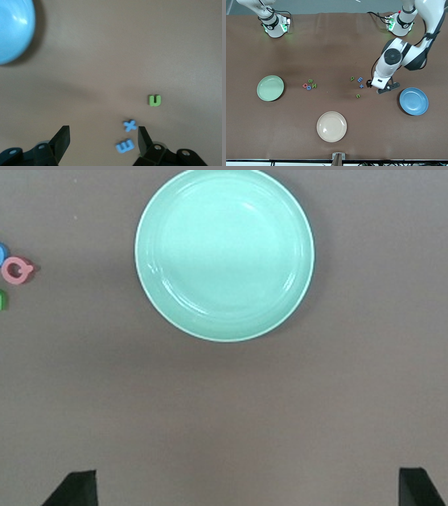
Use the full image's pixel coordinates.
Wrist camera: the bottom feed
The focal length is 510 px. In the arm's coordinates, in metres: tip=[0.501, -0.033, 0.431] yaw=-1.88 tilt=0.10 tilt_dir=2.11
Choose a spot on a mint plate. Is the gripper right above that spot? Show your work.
Mint plate: pixel (225, 253)
Spot straight below the gripper: (292, 274)
Offset right in the picture ≈ -0.077 m
Offset up in the picture ≈ 0.025 m
Picture right, in the arm's axes = (cos(yaw), sin(yaw)) = (cos(-1.88), sin(-1.88)) = (-0.304, -0.953)
Picture up, in the arm's axes = (-sin(yaw), cos(yaw)) = (0.953, -0.304)
Move = offset right * picture right + offset up * picture up = -0.077 * (-0.304, -0.953) + 0.025 * (0.953, -0.304) = (0.047, 0.066) m
Goal = tip + move = (0.501, -0.033) + (0.047, 0.066) = (0.548, 0.033) m
Distance to move = sqrt(0.047^2 + 0.066^2) = 0.081 m
Lined up (within 0.02 m)? 0.081 >= 0.02, so no
